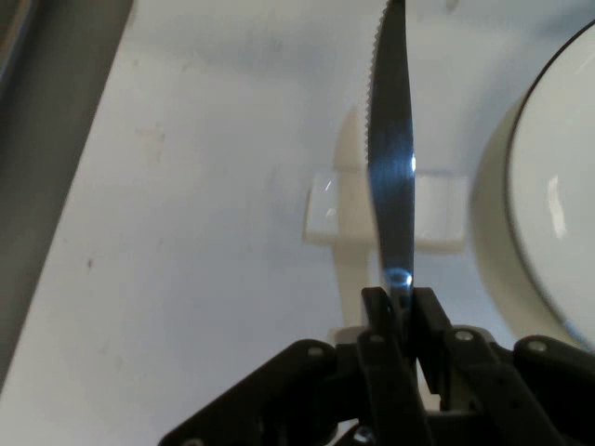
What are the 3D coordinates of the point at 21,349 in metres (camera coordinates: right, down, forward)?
(-0.143, 0.066, 0.295)

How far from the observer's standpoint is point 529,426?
9.4 centimetres

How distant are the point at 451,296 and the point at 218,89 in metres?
0.170

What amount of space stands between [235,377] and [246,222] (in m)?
0.078

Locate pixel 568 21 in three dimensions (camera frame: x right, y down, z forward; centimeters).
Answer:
(14.1, -10.5, 29.5)

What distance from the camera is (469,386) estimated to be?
0.362ft

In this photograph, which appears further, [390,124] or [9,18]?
[9,18]

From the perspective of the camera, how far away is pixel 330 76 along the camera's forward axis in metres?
0.308

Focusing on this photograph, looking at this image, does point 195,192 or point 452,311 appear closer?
point 452,311

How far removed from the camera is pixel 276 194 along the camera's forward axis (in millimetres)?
296

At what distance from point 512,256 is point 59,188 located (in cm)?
24.7

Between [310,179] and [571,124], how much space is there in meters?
0.126

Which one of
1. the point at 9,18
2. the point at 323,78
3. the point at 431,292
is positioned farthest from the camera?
the point at 9,18

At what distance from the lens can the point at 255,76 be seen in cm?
31.8

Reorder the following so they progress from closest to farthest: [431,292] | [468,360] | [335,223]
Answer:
[468,360] → [431,292] → [335,223]

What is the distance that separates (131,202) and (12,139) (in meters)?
0.094

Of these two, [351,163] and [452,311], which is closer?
[452,311]

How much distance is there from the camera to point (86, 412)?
0.279 meters

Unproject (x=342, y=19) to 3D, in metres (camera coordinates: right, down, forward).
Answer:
(0.025, -0.113, 0.312)

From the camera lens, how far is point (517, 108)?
28.7 cm

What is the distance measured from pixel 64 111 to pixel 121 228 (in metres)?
0.090

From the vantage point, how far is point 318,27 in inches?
12.32

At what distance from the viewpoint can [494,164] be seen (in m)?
0.280
